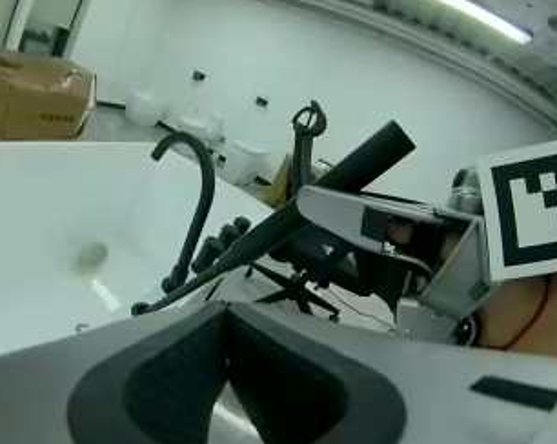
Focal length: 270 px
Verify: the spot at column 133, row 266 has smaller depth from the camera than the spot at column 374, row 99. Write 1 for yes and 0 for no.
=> 1
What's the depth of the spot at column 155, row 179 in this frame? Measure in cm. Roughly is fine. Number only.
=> 123
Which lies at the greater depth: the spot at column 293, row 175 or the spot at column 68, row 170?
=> spot at column 293, row 175
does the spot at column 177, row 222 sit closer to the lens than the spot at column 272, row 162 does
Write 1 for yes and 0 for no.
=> 1
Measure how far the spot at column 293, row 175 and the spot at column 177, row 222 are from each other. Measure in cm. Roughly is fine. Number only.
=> 59
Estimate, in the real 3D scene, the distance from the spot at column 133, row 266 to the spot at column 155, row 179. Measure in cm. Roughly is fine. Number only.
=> 43
